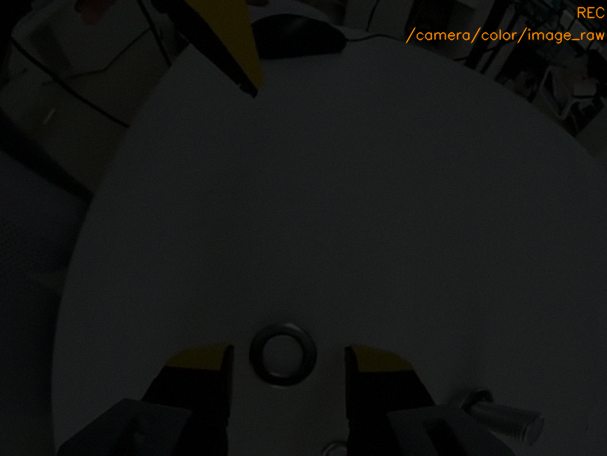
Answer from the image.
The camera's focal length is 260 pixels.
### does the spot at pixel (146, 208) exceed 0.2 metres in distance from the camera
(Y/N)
N

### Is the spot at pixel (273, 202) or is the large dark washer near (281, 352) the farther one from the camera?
The spot at pixel (273, 202) lies farther out.

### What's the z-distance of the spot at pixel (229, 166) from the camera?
It's roughly 0.162 metres from the lens.

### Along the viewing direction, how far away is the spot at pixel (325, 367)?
I'd estimate 0.124 metres.

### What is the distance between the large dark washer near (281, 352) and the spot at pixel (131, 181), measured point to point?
0.148 metres or so.

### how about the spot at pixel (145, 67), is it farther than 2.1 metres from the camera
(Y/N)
N

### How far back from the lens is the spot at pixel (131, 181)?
Roughly 0.153 metres from the viewpoint.

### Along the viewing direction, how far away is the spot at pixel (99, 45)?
Roughly 1.143 metres from the viewpoint.

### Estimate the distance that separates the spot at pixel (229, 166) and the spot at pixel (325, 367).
About 0.133 metres.

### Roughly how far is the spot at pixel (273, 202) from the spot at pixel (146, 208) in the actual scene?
My estimate is 0.082 metres.

